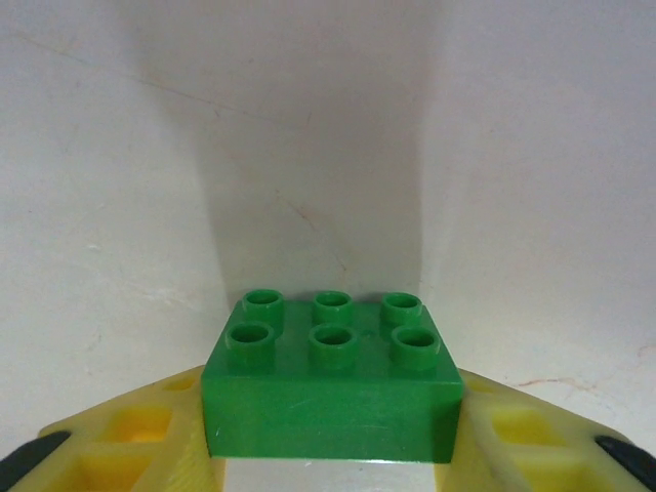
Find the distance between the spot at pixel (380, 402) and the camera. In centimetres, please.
7.4 cm
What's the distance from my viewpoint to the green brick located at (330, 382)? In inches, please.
2.9 in
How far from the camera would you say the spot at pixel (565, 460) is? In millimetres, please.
59 mm
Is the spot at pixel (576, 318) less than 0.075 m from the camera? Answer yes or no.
no
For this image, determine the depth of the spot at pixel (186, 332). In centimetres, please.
10.6 cm
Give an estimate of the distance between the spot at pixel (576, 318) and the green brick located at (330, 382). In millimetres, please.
74 mm
